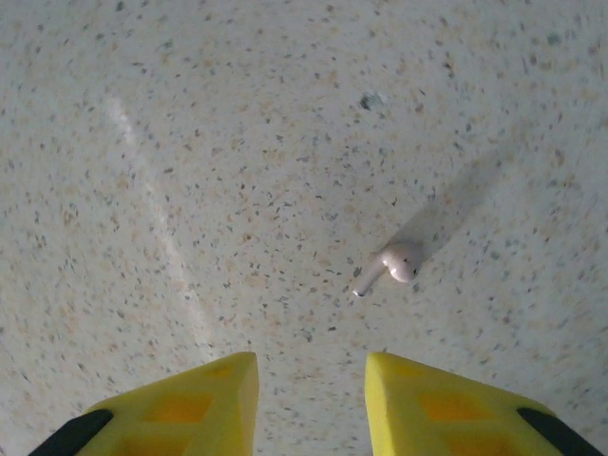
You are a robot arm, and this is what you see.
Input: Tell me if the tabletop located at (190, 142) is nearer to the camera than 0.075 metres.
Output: nope
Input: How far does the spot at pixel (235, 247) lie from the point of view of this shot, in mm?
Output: 171 millimetres
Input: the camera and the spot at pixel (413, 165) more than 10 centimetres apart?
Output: yep
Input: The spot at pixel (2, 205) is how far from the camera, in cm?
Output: 18.5 centimetres
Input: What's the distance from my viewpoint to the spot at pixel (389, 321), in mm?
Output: 167 millimetres
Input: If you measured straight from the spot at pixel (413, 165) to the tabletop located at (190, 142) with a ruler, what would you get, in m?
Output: 0.098 metres
